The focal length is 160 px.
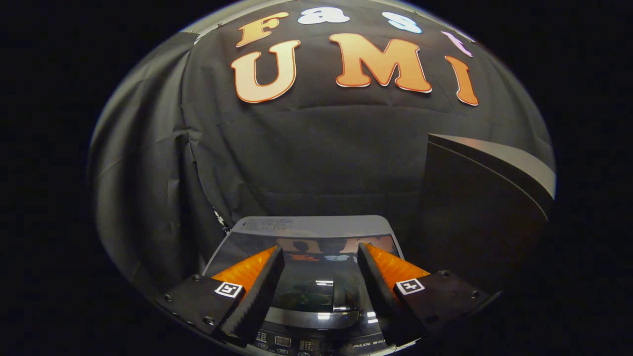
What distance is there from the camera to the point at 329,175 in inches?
23.82

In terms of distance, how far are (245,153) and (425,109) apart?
740mm

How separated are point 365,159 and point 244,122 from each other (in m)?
0.506

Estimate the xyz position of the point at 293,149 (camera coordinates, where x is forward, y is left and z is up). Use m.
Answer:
(0.576, 0.104, 0.135)

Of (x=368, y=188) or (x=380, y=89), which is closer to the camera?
(x=380, y=89)

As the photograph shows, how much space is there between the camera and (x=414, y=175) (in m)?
0.545

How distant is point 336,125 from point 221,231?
814mm

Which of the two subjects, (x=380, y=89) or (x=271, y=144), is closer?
(x=380, y=89)

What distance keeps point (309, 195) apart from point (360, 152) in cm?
29.3

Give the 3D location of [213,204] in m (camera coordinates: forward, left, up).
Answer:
(0.642, 0.524, -0.133)

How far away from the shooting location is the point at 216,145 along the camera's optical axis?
598 millimetres

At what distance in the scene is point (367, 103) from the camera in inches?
17.83

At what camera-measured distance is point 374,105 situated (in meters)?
0.452

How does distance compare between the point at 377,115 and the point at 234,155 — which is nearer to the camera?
the point at 377,115

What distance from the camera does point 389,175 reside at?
56.4 cm

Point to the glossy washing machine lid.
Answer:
(316, 289)

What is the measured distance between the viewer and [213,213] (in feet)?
2.128

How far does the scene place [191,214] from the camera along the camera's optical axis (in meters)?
0.532
